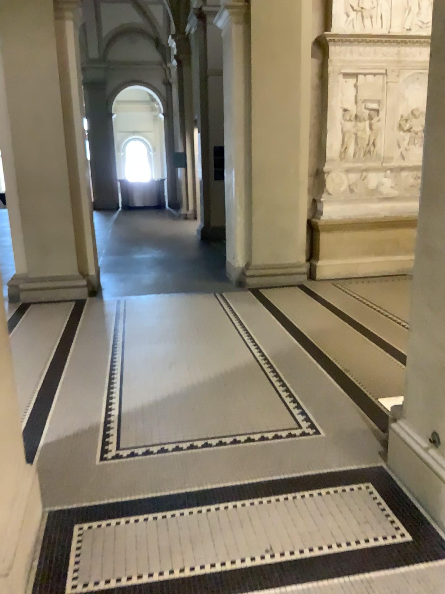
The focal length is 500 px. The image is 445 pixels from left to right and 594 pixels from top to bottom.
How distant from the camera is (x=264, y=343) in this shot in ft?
13.8

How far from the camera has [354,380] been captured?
3459 millimetres

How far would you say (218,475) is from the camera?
8.04 feet

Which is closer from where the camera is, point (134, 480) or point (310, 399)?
point (134, 480)

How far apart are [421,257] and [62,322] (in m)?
3.78

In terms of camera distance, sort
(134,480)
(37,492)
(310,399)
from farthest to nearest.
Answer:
(310,399)
(134,480)
(37,492)

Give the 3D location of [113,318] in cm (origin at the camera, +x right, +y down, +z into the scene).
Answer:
(-108, 27, 497)

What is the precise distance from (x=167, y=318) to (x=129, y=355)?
3.07ft

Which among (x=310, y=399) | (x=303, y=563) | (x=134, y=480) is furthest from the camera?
(x=310, y=399)

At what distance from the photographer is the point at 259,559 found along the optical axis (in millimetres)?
1922

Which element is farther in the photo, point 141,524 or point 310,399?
point 310,399

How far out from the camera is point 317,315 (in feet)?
16.0

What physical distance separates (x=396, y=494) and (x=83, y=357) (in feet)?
8.50

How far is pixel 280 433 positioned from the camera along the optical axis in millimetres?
2807

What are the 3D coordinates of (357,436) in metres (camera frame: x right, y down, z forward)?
(0.75, 0.81, 2.77)

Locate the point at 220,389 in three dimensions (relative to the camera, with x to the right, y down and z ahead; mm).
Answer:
(-9, 672, 3369)

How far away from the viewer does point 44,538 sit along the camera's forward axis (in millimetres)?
2043

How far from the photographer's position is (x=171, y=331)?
4.51 meters

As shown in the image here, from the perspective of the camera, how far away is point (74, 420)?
3.01 m

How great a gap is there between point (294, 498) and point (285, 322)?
2.54 metres

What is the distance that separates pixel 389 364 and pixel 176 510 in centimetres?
215

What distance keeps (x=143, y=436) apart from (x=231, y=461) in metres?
0.56

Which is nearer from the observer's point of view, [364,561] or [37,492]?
[364,561]
